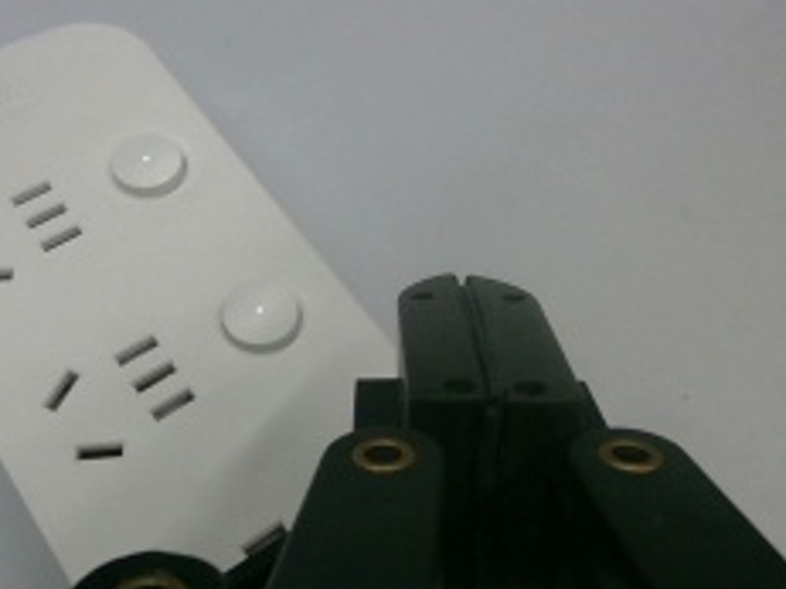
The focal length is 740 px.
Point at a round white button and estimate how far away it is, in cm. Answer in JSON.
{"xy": [151, 161], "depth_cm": 15.0}
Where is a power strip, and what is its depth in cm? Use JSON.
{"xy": [154, 338], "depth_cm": 13.6}
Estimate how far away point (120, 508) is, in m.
0.122
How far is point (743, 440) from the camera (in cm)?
17.2
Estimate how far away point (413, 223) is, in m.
0.190
